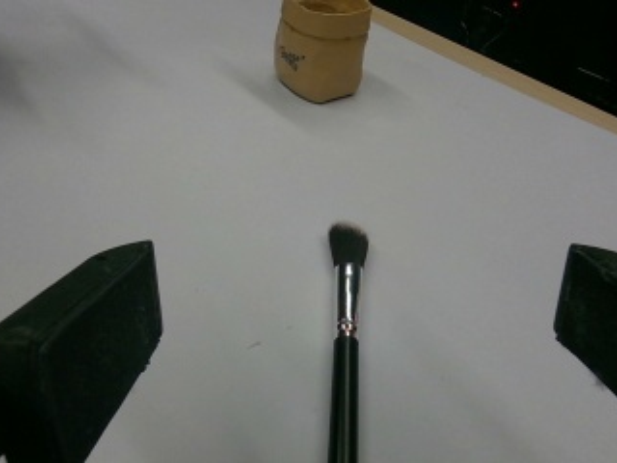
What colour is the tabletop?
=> The tabletop is a pale greyish white.
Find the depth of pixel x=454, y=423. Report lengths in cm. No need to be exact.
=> 18 centimeters
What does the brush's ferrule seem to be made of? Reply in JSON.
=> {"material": "metal"}
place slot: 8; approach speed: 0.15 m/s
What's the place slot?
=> Slot 8
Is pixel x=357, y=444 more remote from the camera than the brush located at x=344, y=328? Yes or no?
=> no
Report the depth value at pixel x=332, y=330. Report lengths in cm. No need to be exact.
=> 21 centimeters
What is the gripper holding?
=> Nothing, it's open and empty.
